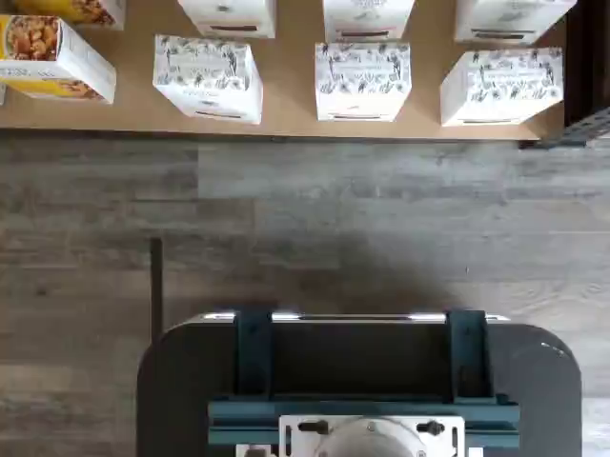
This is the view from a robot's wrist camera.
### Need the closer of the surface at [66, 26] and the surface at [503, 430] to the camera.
the surface at [503, 430]

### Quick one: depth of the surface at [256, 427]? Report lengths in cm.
58.4 centimeters

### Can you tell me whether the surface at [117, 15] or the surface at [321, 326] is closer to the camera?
the surface at [321, 326]

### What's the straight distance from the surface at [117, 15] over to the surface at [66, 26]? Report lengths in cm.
18.0 centimeters

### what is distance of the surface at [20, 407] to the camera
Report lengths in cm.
99.6 centimeters

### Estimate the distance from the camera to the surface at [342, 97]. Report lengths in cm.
76.1 centimeters

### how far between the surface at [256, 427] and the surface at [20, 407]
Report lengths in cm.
61.6 centimeters

